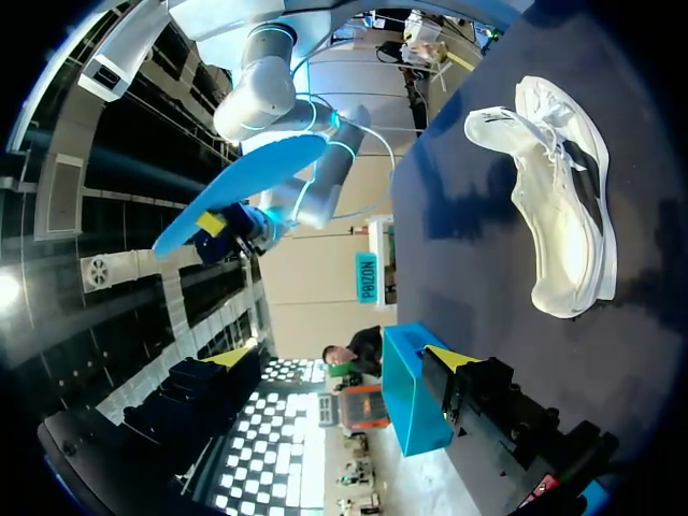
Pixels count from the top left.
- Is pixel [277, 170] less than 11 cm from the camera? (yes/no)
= no
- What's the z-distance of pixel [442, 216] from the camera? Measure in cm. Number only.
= 57.1
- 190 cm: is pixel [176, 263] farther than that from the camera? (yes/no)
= yes
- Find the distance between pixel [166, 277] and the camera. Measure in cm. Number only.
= 366.1
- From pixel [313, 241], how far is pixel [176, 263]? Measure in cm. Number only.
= 365.2
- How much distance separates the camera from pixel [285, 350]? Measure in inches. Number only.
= 106.6
